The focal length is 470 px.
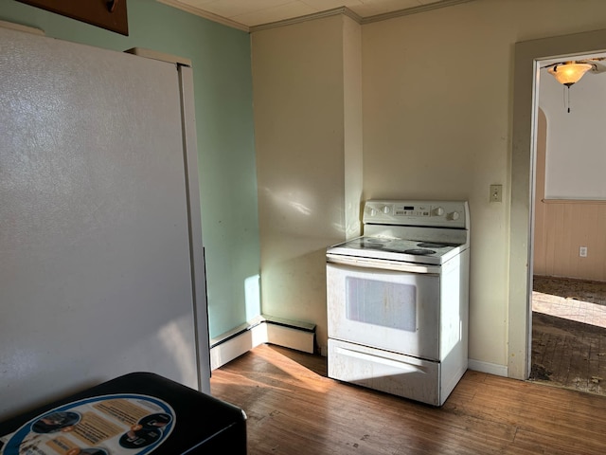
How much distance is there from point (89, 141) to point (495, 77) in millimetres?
2442

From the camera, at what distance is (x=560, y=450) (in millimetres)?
2160

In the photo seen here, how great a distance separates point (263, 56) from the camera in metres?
3.22

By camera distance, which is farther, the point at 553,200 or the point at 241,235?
the point at 553,200

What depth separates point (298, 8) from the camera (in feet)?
9.25

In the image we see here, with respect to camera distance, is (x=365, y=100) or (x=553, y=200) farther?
(x=553, y=200)

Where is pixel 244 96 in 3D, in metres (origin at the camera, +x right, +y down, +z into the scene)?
(-0.40, -0.90, 3.24)

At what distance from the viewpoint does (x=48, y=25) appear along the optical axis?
2.12 metres

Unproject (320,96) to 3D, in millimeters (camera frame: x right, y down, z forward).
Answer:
(113, -848, 3055)

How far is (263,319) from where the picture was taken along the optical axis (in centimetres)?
349

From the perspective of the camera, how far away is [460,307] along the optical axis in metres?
2.78

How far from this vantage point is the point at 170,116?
1.10m

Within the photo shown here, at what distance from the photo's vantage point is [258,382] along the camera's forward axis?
2912mm

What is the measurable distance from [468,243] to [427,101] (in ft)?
2.97

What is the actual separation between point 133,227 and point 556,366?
2.91m

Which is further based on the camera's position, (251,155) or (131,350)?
(251,155)

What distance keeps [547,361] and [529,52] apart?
191 centimetres

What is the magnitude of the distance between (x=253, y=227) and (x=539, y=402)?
2073 millimetres

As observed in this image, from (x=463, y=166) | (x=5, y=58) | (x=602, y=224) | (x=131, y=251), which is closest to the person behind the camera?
(x=5, y=58)

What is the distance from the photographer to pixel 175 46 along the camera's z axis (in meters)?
2.71

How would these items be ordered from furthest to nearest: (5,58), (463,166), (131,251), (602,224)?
(602,224), (463,166), (131,251), (5,58)

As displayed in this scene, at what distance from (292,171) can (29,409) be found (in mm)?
2504

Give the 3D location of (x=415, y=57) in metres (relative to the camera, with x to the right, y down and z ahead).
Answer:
(0.70, -1.06, 2.94)
